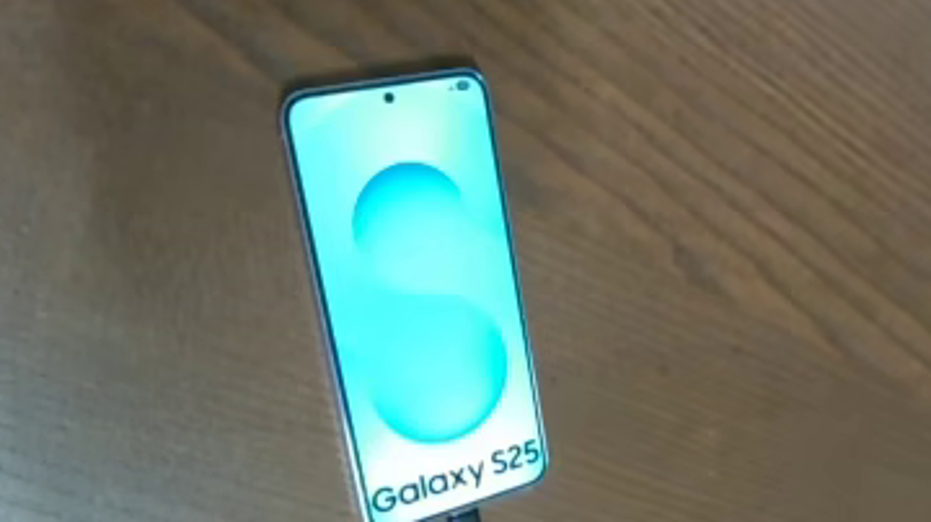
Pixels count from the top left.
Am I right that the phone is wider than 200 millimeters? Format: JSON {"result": false}
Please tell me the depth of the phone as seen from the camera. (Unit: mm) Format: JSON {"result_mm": 267}
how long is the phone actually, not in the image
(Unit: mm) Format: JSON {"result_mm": 143}
